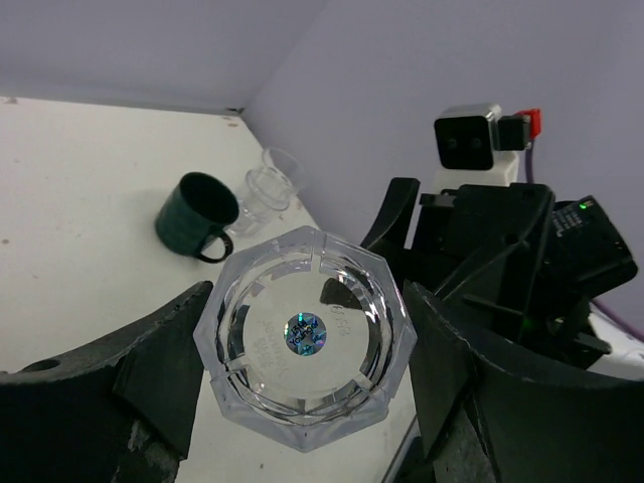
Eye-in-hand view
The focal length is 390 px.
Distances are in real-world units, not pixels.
* **pixel (520, 183) ↔ pixel (419, 317) distance:** 15.3 centimeters.
* **less depth (pixel (58, 149) vs pixel (419, 317)):** Pixel (419, 317).
* **pixel (56, 409) depth value:** 6.9 centimeters.
* **closest between pixel (95, 321) and pixel (403, 65):** Pixel (95, 321).
* **foreground pick, pixel (262, 182) vs pixel (520, 183):** Pixel (520, 183).
* **distance between pixel (95, 321) and pixel (403, 65):** 65.9 centimeters.
